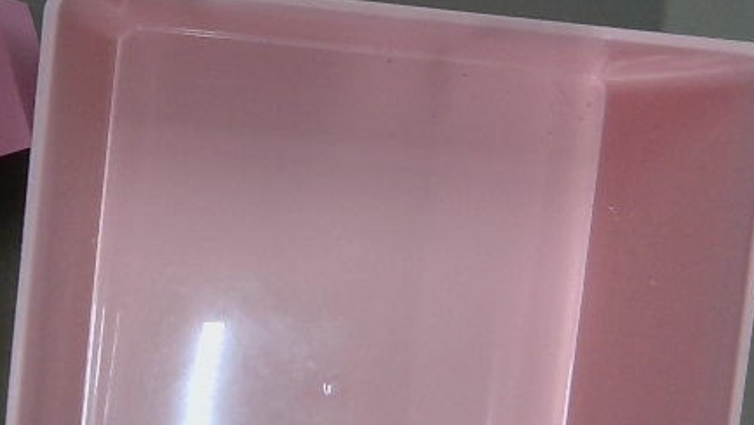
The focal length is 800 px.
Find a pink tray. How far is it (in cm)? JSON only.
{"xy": [415, 26], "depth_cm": 27.9}
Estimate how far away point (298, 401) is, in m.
0.37
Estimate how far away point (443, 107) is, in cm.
36.5
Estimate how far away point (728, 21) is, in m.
0.38
